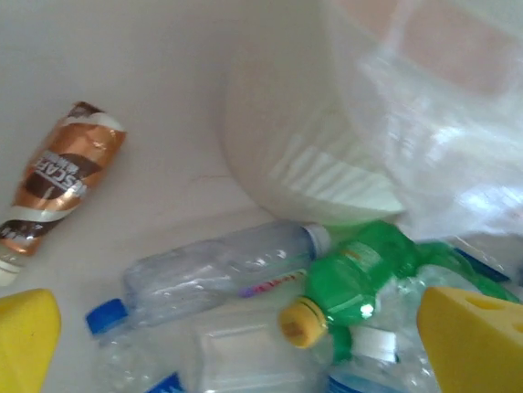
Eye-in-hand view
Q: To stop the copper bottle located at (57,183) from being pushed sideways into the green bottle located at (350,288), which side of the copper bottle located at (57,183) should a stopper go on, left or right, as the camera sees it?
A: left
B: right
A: B
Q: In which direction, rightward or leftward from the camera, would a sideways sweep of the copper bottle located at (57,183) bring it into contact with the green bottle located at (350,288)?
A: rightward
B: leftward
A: A
